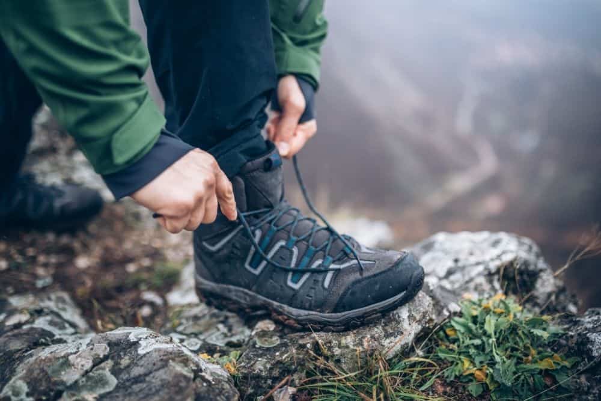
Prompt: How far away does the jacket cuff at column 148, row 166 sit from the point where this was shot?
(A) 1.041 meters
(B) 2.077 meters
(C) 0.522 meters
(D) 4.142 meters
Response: C

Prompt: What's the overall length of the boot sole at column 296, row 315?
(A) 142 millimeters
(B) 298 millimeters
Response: B

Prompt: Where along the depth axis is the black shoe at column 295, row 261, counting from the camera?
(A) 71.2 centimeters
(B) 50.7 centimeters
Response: A

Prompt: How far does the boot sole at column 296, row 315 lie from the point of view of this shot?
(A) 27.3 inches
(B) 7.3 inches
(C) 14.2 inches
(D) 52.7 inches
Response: A

